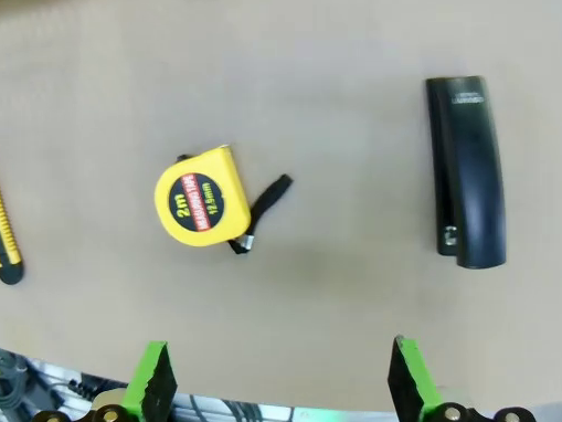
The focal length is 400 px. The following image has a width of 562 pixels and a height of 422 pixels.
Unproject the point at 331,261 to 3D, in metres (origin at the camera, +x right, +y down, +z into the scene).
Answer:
(0.036, 0.035, 0.278)

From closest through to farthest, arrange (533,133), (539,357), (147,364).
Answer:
1. (147,364)
2. (533,133)
3. (539,357)

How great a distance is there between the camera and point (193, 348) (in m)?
0.308

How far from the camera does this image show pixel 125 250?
0.293m

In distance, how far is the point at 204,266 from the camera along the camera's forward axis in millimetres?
289

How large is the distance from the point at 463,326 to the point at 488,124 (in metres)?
0.159

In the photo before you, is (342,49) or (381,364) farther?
(381,364)

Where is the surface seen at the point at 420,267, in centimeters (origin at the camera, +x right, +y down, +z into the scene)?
(9.9, 4.0, 27.3)

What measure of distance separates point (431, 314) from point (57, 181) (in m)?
0.307

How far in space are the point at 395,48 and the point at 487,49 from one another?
0.065m

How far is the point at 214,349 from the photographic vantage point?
30.6cm

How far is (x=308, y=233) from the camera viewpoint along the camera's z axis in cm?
27.5

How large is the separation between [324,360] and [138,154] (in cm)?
21.0

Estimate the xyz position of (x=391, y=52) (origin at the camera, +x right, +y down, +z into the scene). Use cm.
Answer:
(7.1, -10.3, 24.0)

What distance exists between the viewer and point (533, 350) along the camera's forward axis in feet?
0.919

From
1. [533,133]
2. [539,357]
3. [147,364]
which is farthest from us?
[539,357]

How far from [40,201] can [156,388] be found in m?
0.250

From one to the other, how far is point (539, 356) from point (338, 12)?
31.6 centimetres

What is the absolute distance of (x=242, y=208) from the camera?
255 millimetres

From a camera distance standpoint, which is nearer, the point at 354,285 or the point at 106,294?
the point at 354,285

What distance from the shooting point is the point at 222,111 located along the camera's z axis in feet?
0.855

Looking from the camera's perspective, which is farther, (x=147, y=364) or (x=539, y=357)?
(x=539, y=357)

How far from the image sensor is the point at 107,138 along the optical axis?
273 mm
